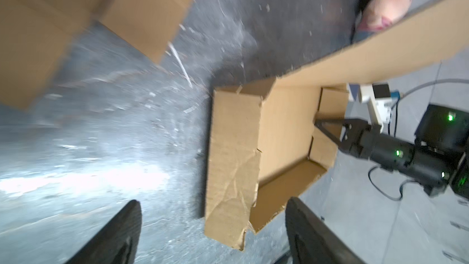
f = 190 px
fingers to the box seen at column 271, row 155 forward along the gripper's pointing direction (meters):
0.183
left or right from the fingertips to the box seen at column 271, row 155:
right
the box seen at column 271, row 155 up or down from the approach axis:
down
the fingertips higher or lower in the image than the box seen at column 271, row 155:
lower
